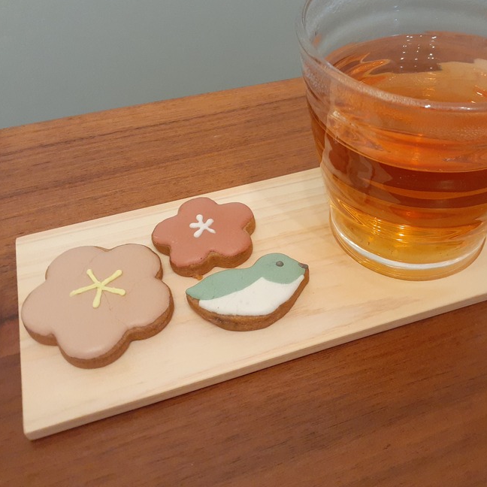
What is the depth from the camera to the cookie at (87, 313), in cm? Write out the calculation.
Opposite edges: (20, 307), (174, 307)
Real span across the line of sight ≈ 5.8 cm
Span in the image = 174 − 20 = 154 px
Focal length ≈ 600 px
Depth = focal length × real span / span in the image = 600 × 5.8 / 154 = 22.6 cm
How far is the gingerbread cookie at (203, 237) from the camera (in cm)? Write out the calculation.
Opposite edges: (151, 233), (252, 233)
Real span across the line of sight ≈ 4.2 cm
Span in the image = 252 − 151 = 101 px
Depth = focal length × real span / span in the image = 600 × 4.2 / 101 = 25.0 cm
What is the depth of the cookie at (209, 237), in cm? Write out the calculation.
Opposite edges: (151, 233), (252, 233)
Real span across the line of sight ≈ 4.2 cm
Span in the image = 252 − 151 = 101 px
Depth = focal length × real span / span in the image = 600 × 4.2 / 101 = 25.0 cm
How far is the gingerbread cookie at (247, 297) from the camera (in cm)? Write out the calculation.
Opposite edges: (193, 310), (308, 269)
Real span across the line of sight ≈ 4.7 cm
Span in the image = √((308 − 193)² + (310 − 269)²) = 122 px
Depth = focal length × real span / span in the image = 600 × 4.7 / 122 = 23.1 cm
